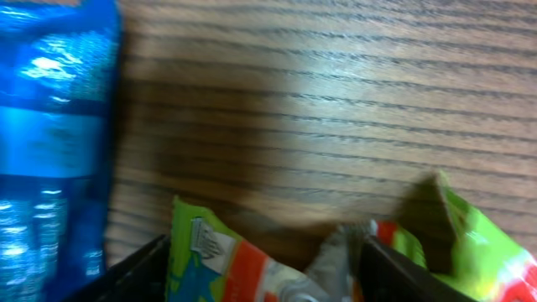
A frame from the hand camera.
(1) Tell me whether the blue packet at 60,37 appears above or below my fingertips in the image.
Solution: above
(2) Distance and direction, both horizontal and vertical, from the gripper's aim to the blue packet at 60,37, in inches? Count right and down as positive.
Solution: [-2.1, -2.7]
